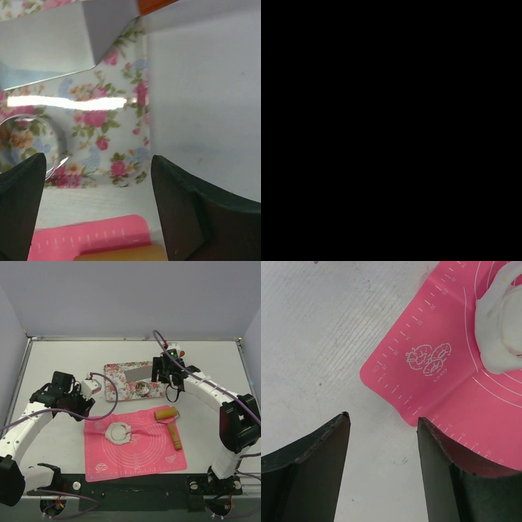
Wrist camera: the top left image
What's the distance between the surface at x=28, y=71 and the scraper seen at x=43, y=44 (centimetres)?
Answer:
About 3.2 cm, straight-line.
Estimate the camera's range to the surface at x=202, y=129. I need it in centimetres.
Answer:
About 24.9 cm from the camera.
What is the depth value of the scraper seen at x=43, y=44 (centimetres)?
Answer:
It's about 23.8 cm away.
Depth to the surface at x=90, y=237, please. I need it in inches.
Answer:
Roughly 10.1 in.
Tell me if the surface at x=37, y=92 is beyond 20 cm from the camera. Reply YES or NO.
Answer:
YES.
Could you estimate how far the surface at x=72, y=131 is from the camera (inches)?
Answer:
It's 9.7 in away.
